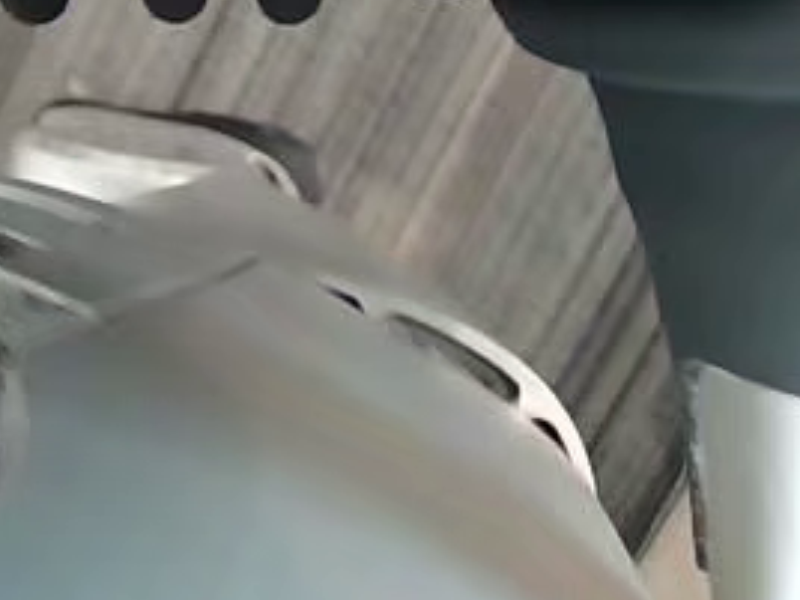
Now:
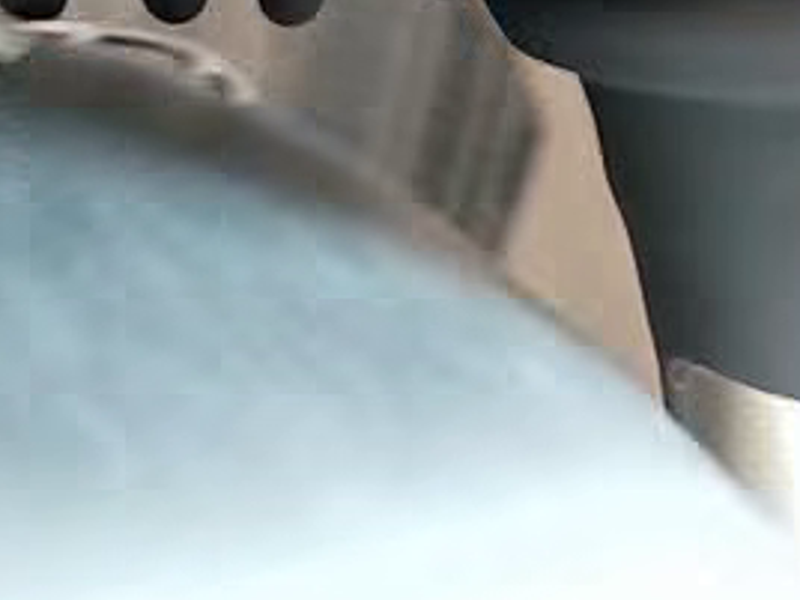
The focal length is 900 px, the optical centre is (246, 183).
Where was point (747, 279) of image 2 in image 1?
on the gripper
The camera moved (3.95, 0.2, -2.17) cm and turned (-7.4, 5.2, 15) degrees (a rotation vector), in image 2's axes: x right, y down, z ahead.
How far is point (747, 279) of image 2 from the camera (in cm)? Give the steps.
Match in image 1: it moves with the camera, so can't triangulate
Depth by eye ≈ 6.5 cm
